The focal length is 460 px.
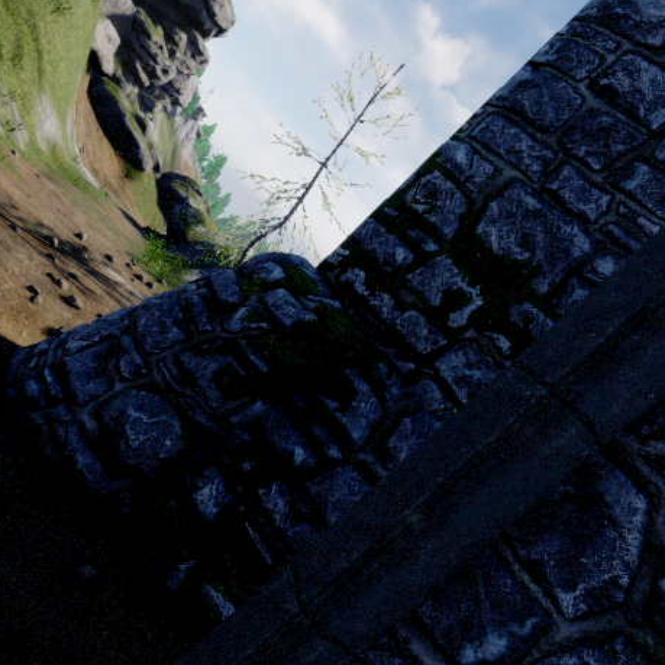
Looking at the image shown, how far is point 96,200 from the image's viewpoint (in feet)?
67.0

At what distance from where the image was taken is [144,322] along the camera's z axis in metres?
4.51

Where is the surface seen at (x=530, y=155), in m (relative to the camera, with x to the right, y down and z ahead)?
(2.02, -1.80, 4.85)

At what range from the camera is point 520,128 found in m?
4.95

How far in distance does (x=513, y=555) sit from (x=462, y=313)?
3016 mm

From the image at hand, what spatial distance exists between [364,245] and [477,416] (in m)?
3.45

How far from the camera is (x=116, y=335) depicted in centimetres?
451

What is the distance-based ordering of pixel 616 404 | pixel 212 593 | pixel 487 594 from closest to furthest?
pixel 616 404
pixel 487 594
pixel 212 593

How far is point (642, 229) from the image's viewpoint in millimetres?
4415

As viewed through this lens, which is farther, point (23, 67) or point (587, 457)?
point (23, 67)

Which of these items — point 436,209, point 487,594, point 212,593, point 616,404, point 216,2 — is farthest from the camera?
point 216,2

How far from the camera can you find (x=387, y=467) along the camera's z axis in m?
4.15

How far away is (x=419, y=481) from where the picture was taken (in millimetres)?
1937

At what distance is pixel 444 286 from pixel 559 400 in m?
3.09

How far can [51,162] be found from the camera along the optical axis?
724 inches

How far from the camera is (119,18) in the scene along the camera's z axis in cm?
6556

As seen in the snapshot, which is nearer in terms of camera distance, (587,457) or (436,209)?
(587,457)

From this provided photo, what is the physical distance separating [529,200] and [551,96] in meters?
1.17

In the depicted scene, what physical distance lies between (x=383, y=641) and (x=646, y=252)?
2001mm

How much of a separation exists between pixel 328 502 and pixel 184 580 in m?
1.45

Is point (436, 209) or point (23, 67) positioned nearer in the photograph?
point (436, 209)

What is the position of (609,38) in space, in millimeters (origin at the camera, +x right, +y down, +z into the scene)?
(2812, -2988, 4892)

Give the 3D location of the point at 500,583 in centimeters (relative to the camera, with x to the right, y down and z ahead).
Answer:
(70, 105, 194)
